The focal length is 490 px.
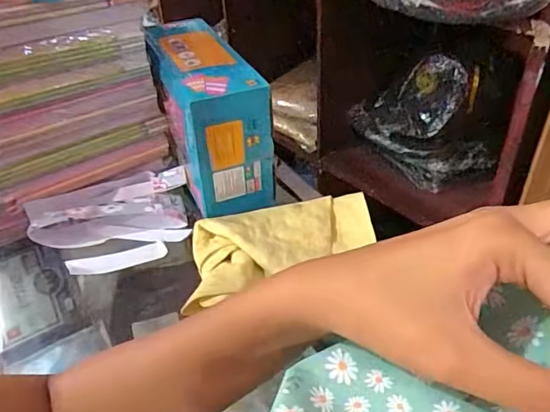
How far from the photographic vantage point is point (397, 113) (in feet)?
2.722

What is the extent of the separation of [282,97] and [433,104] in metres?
0.308

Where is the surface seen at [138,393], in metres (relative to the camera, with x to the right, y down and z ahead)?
(-0.077, 0.106, 0.279)

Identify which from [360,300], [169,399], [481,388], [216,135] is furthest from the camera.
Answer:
[216,135]

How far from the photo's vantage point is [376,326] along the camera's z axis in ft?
0.640

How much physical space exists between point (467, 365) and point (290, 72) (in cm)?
88.6

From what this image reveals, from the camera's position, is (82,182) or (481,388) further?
(82,182)

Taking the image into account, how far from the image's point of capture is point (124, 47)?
1.635 ft

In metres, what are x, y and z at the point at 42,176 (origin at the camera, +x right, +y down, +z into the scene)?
(-0.241, -0.031, 0.517)

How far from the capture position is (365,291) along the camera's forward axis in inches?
7.85

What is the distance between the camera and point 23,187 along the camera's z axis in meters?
0.510

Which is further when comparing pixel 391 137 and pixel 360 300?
pixel 391 137

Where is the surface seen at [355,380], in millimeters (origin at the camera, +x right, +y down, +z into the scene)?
(35, 76, 210)

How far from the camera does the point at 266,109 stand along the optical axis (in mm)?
487

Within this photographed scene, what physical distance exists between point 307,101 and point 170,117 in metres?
0.431

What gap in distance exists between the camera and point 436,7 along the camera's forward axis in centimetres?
53.6

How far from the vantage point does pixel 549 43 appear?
0.501 m

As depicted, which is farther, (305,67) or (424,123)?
(305,67)

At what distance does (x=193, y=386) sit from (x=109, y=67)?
14.18 inches

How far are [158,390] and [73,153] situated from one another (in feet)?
1.098

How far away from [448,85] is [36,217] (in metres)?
0.621

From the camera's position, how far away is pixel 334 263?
8.54 inches

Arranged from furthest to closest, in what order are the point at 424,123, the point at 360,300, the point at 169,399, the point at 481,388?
the point at 424,123 → the point at 169,399 → the point at 360,300 → the point at 481,388
